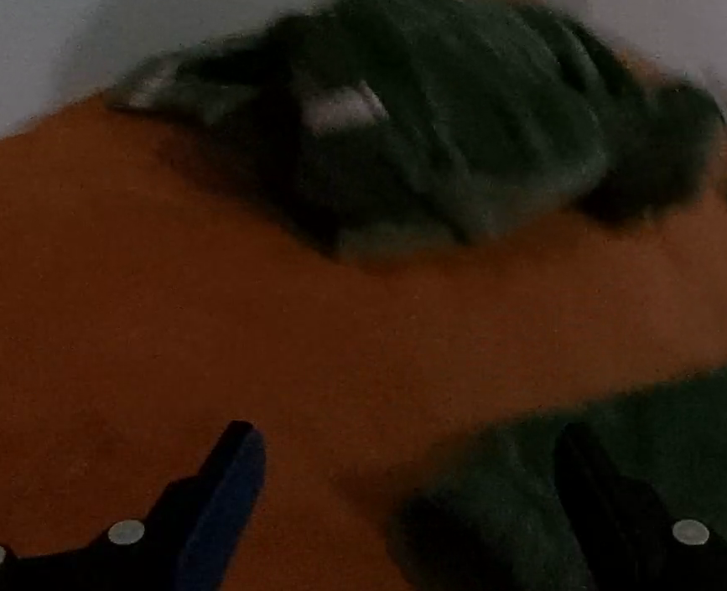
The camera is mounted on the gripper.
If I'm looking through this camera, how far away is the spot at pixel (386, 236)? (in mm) Somewhere near 286 mm.
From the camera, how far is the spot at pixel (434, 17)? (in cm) I'd estimate 28.6 cm.
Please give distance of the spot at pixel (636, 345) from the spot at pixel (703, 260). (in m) I get 0.169 m.
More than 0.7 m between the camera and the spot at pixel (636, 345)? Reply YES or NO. NO
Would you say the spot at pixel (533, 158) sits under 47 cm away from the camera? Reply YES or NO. YES
